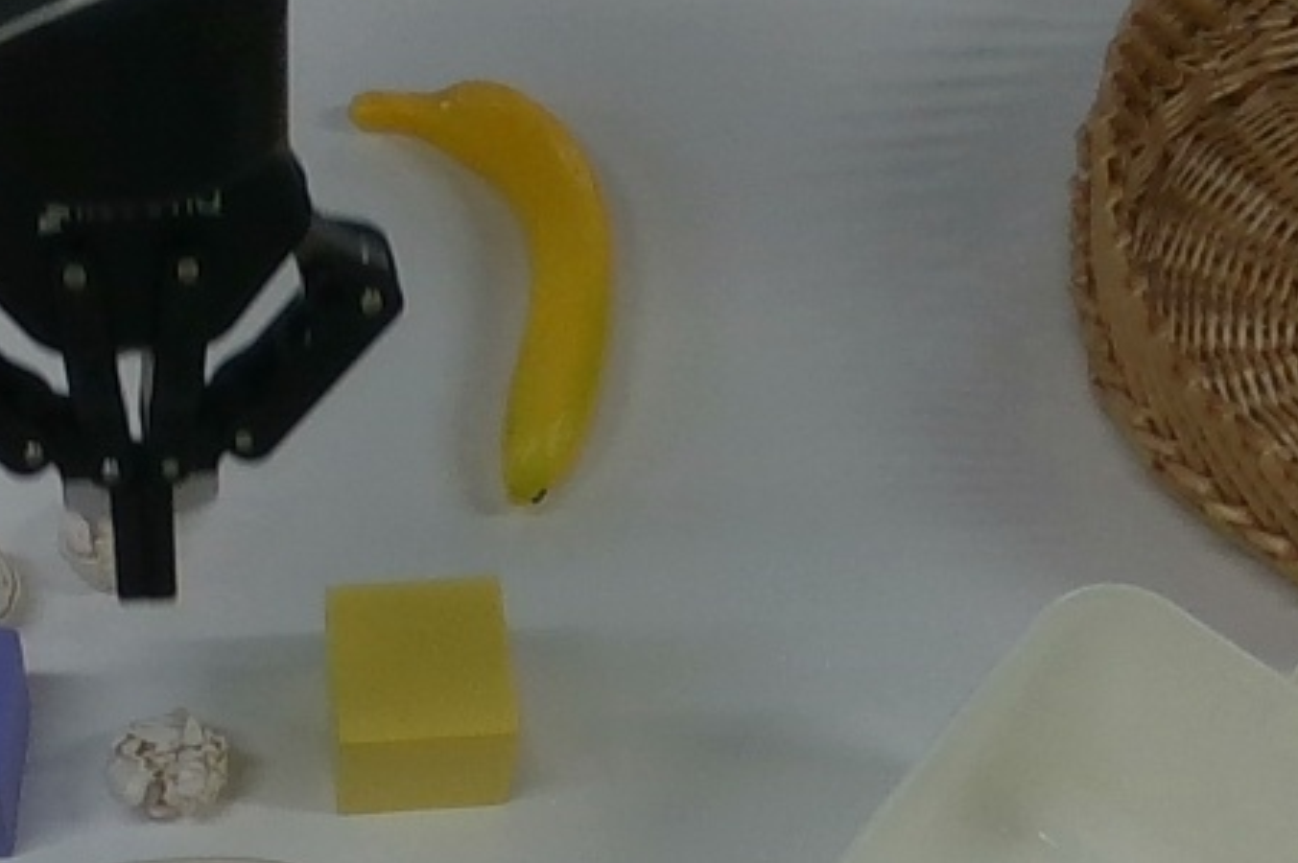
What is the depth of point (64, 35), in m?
0.511
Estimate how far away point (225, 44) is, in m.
0.523
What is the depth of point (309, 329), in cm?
59.6
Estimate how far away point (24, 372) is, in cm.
61.6
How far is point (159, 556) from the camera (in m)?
0.634
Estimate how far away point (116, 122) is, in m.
0.524
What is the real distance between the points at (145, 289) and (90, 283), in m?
0.016
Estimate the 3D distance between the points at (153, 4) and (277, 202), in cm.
6.7
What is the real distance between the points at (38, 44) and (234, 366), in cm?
12.3
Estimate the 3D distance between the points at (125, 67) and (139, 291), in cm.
7.4
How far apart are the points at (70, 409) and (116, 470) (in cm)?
2.4
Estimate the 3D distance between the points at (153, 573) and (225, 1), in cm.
16.5
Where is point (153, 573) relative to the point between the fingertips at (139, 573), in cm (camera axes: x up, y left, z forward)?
-0.1, -0.5, -1.4
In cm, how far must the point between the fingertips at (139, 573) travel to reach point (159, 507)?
3.2
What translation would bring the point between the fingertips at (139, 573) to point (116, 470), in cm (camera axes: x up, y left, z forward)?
2.3, 0.2, -3.8
